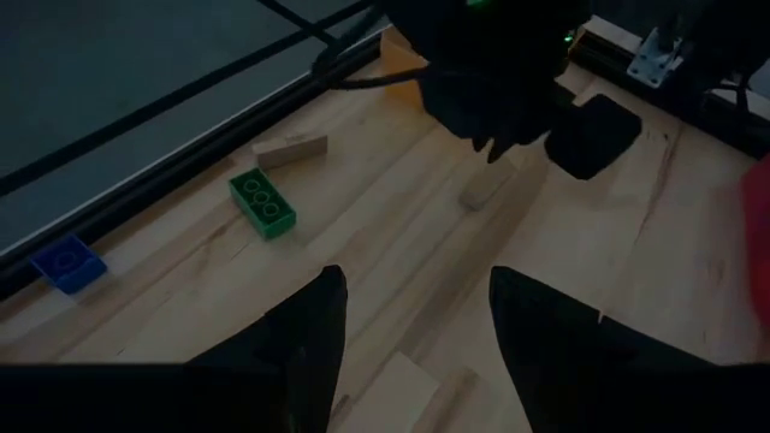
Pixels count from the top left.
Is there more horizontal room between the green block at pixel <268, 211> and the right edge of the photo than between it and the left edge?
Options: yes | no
yes
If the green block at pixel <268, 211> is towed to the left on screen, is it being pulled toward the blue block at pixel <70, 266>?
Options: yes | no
yes
